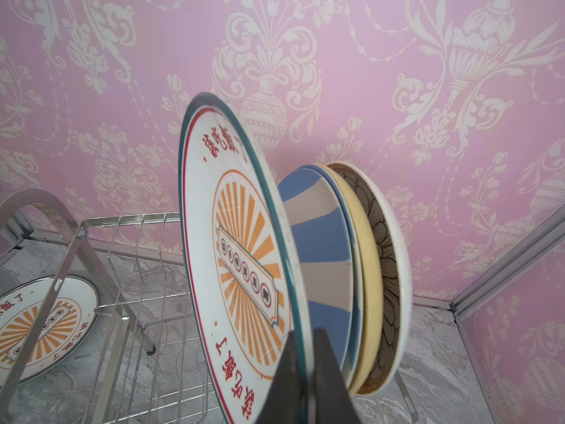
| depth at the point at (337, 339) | 15.1 cm |
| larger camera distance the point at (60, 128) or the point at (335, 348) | the point at (60, 128) |
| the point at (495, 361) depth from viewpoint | 54.4 cm |
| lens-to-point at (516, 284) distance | 51.8 cm |
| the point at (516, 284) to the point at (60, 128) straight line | 101.7 cm |
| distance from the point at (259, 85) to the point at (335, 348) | 35.3 cm |
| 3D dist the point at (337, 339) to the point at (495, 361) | 68.6 cm |
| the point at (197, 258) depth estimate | 22.6 cm |
